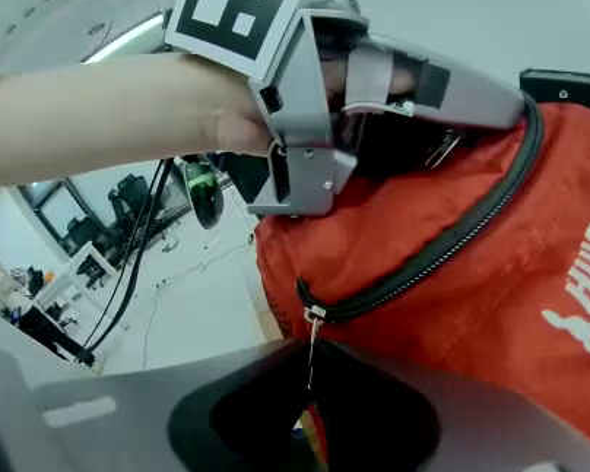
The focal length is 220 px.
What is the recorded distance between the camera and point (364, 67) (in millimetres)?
101

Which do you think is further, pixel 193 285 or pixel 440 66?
pixel 193 285

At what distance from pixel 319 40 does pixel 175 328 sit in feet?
6.52

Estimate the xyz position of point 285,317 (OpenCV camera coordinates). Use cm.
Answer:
(-0.8, 6.2, 16.1)

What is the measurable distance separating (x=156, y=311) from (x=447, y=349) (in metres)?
2.30

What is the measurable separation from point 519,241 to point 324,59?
0.14 metres

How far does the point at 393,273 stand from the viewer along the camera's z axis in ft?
0.33

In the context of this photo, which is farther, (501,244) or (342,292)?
(342,292)

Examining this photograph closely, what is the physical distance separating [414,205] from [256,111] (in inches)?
4.23

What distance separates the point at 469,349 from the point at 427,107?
0.12 meters

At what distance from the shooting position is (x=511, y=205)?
0.263 ft

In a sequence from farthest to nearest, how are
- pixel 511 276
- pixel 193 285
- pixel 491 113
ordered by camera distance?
pixel 193 285, pixel 491 113, pixel 511 276

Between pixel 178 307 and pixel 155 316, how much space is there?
0.31 meters

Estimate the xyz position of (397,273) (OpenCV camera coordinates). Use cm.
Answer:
(5.0, 1.9, 10.0)

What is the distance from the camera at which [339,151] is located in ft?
0.43

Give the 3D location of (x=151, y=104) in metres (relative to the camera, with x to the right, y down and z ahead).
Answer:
(-0.092, -0.082, 0.115)

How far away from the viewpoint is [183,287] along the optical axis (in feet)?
6.24

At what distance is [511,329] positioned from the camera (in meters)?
0.06

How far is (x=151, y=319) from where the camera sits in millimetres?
1798

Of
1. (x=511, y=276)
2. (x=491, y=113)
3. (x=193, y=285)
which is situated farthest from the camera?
(x=193, y=285)

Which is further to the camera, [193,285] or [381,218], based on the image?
[193,285]

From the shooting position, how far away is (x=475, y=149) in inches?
4.52

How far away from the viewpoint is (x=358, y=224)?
0.14 metres
